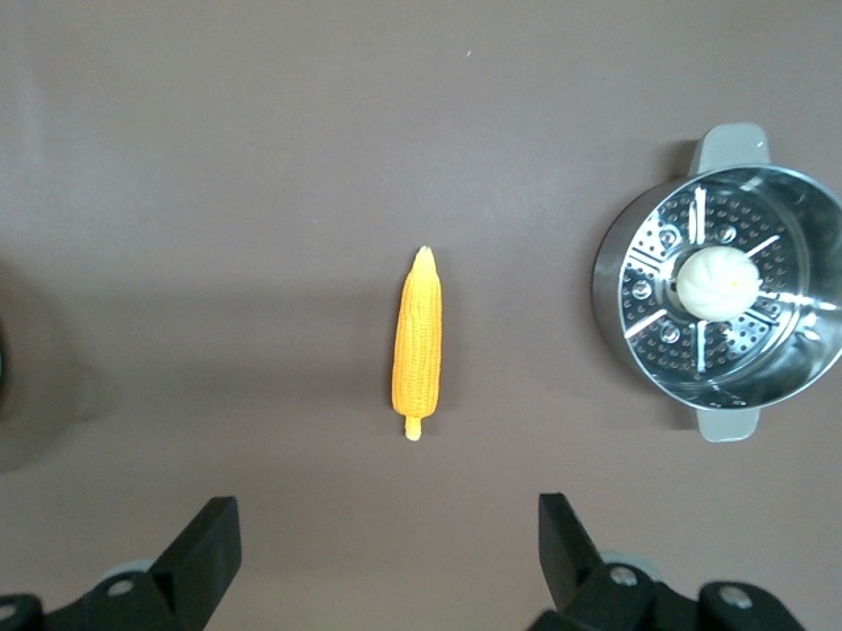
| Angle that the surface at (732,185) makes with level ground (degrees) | 75 degrees |
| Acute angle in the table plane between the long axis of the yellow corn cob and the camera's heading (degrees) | 4 degrees |
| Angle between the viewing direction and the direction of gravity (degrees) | 9 degrees |
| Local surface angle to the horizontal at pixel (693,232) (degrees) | 2 degrees |
